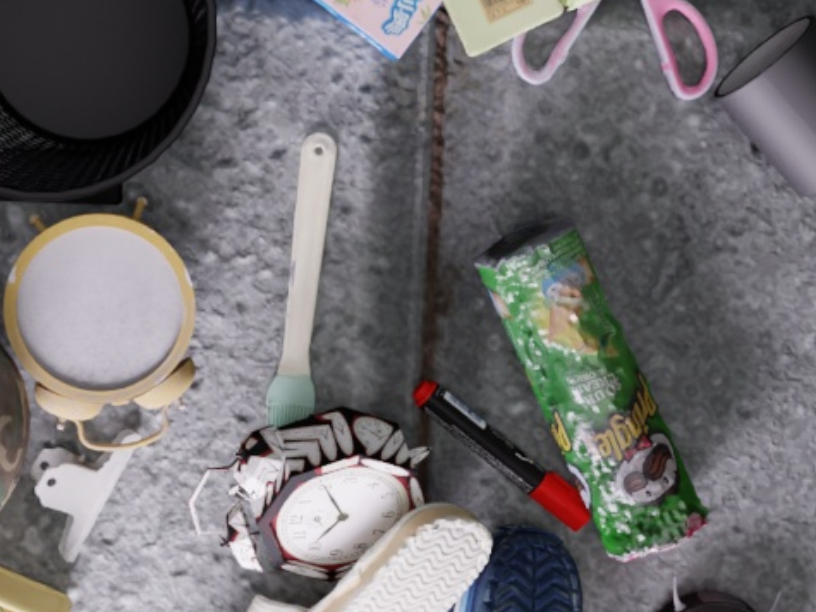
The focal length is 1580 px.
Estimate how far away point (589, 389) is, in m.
0.99
